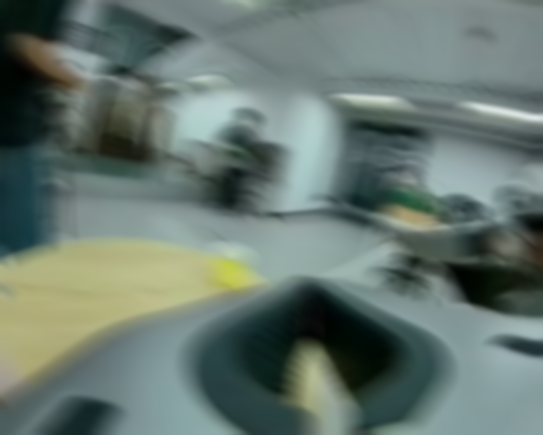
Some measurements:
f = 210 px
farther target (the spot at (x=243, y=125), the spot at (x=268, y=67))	the spot at (x=268, y=67)
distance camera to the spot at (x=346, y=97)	10.7 feet
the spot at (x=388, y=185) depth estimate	14.8 feet
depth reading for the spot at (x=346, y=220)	16.2 feet
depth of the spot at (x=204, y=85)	17.6 feet
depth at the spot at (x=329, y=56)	8.7 feet
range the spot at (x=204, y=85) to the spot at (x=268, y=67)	8.9 feet
